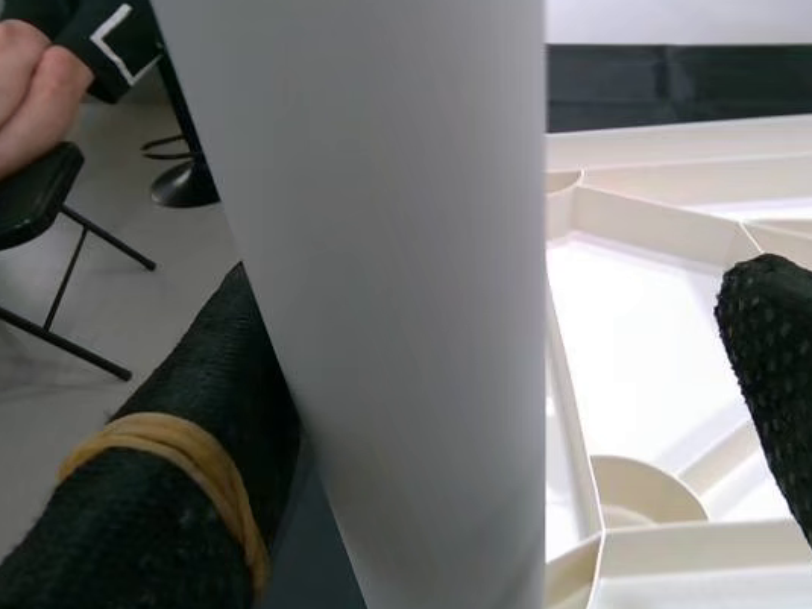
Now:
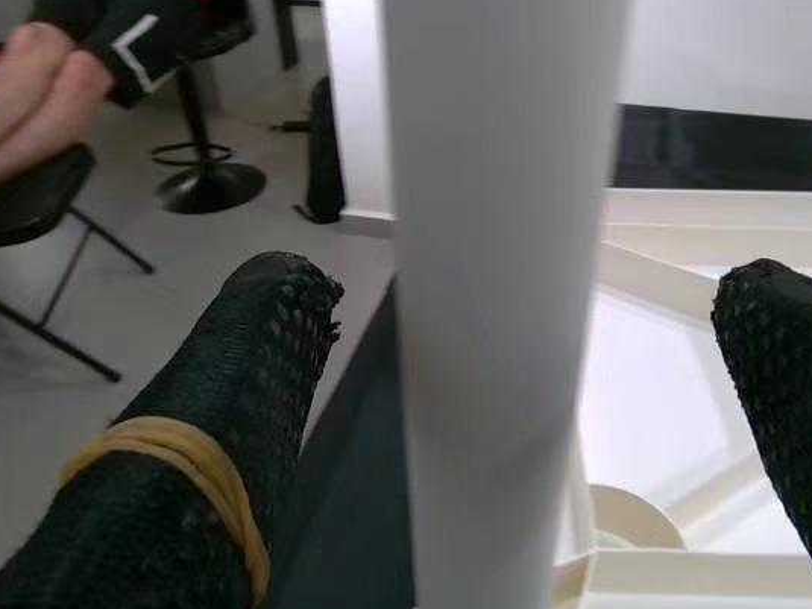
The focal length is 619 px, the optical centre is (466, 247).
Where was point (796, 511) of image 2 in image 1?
on the gripper
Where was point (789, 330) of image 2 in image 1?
on the gripper
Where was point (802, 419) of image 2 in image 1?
on the gripper
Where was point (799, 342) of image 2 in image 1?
on the gripper
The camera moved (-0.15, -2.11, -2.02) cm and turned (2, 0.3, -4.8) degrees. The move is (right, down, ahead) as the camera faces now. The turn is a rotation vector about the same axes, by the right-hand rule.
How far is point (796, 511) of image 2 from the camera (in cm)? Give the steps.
Match in image 1: it moves with the camera, so can't triangulate
Depth ≈ 7.8 cm
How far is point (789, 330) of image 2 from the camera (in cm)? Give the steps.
Match in image 1: it moves with the camera, so can't triangulate
Depth ≈ 8.0 cm
